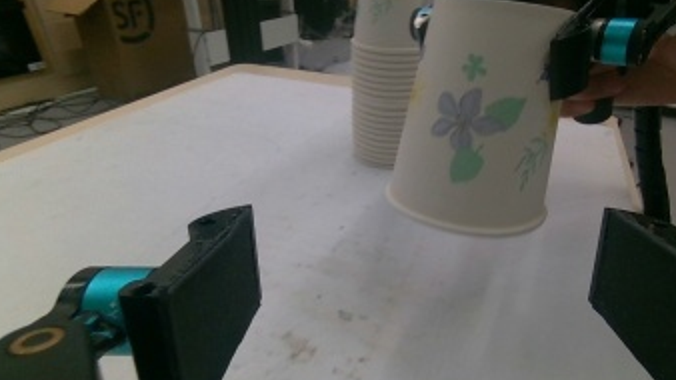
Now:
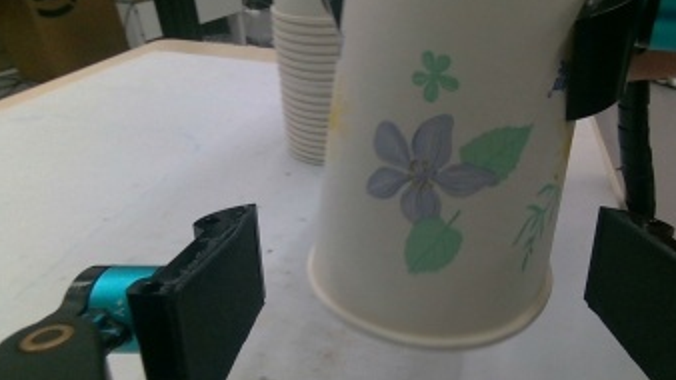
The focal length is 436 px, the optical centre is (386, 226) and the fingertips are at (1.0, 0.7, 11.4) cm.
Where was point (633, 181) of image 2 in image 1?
[649, 195]
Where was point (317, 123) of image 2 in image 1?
[381, 132]
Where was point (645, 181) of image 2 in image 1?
[660, 196]
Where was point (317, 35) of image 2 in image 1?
[385, 61]
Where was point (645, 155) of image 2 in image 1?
[659, 173]
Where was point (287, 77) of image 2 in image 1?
[359, 94]
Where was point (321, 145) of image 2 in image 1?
[382, 150]
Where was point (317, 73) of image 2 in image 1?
[384, 91]
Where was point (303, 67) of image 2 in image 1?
[373, 86]
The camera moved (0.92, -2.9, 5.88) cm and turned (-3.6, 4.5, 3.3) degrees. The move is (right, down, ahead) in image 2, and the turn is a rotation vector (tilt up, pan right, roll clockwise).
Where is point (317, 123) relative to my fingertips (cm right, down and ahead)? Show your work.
In image 1: (381, 132)
Lens distortion: small
Without the rotation = (381, 132) rotated by (3.6, -4.5, -3.3) degrees = (340, 104)
Shift in x = 340 - 317 = 23 px
Pixels from centre = 340 - 386 = -46 px
Depth = (focal length · move right - pixels from centre · move ahead) / shift = (436 · 0.92 - (-46) · 5.88) / 23 = (401.12 - (-270.48)) / 23 = 671.6 / 23 = 29.2 cm
Right of the camera = (x - centre x) · depth / focal length = (317 - 386) · 29.2 / 436 = -4.6 cm
Down from the camera = (y - centre y) · depth / focal length = (123 - 226) · 29.2 / 436 = -6.9 cm
From the fingertips = (right, down, depth) - fingertips = (-4.6, -6.9, 29.2) - (1.0, 0.7, 11.4) = (-5.6, -7.6, 17.8) cm
Would the fingertips close on that exact spot? no
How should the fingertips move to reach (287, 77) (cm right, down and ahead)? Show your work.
In image 1: (359, 94)
Lens distortion: small
Without the rotation = (359, 94) rotated by (3.6, -4.5, -3.3) degrees = (315, 65)
Shift in x = 315 - 287 = 28 px
Pixels from centre = 315 - 386 = -71 px
Depth = (focal length · move right - pixels from centre · move ahead) / shift = (436 · 0.92 - (-71) · 5.88) / 28 = (401.12 - (-417.48)) / 28 = 818.6 / 28 = 29.2 cm
Right of the camera = (x - centre x) · depth / focal length = (287 - 386) · 29.2 / 436 = -6.6 cm
Down from the camera = (y - centre y) · depth / focal length = (77 - 226) · 29.2 / 436 = -10.0 cm
From the fingertips = (right, down, depth) - fingertips = (-6.6, -10.0, 29.2) - (1.0, 0.7, 11.4) = (-7.6, -10.7, 17.8) cm
Would the fingertips close on that exact spot? no
